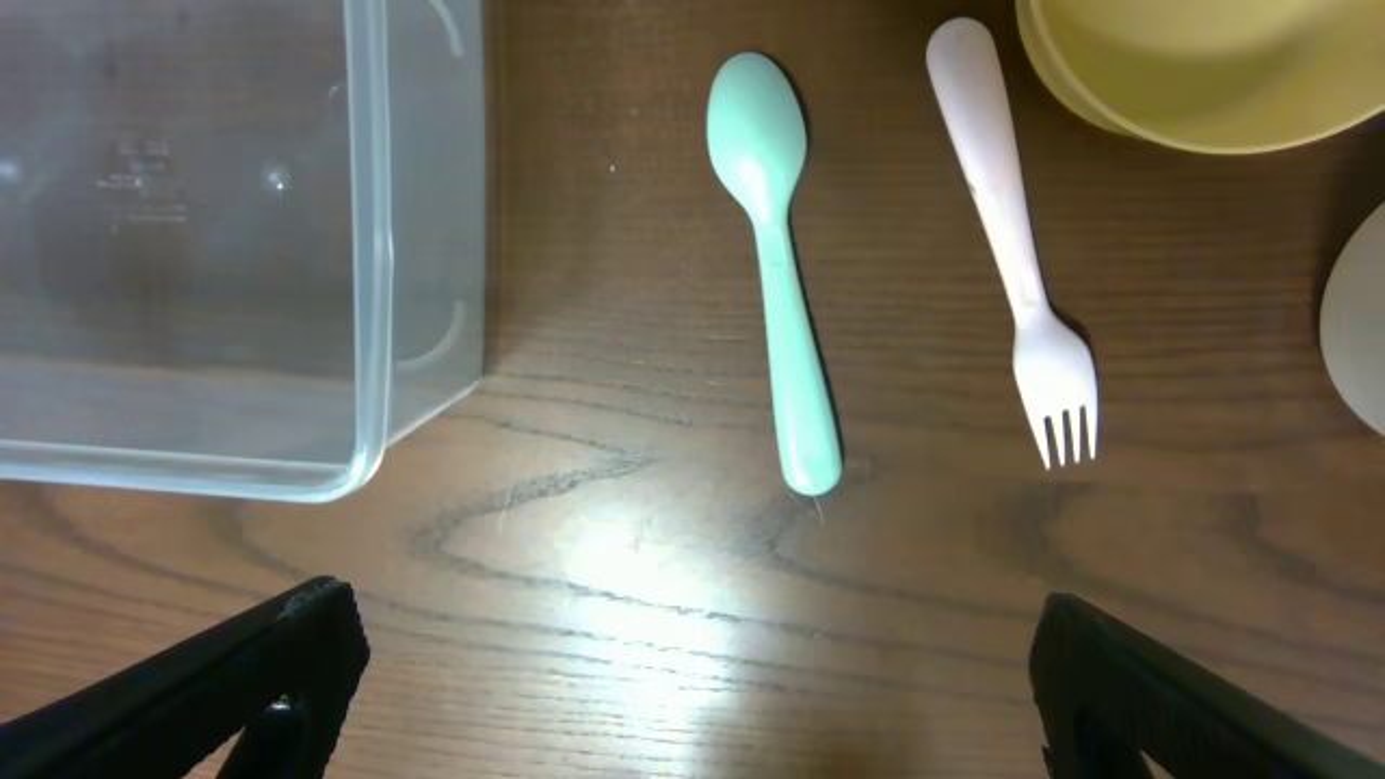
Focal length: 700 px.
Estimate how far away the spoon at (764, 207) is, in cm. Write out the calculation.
Real span ≈ 15.7 cm
Endpoints: (747, 52), (795, 489)
Apparent span = √((795 - 747)² + (489 - 52)²) = 440 px
Depth = focal length × real span / apparent span = 700 × 15.7 / 440 = 25.0 cm
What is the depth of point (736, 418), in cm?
26.8
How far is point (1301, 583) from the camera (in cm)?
25.3
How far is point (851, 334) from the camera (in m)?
0.257
